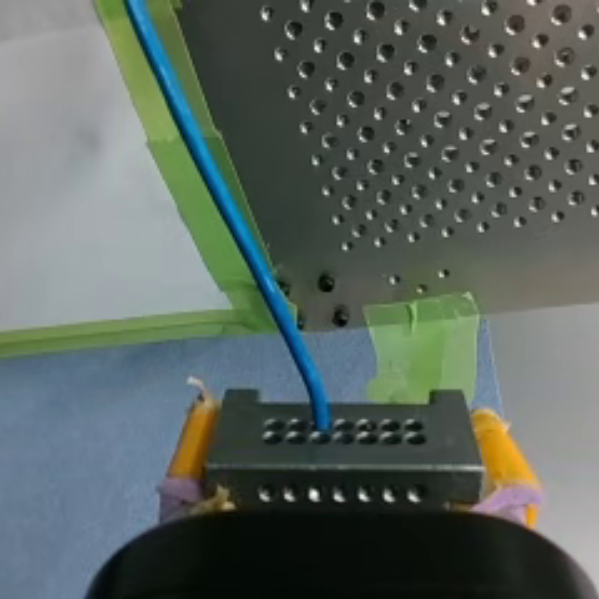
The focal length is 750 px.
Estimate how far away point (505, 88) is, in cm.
36.9
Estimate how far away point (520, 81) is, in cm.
36.1
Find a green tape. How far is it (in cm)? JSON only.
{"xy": [425, 330], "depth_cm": 48.4}
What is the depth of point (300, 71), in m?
0.376
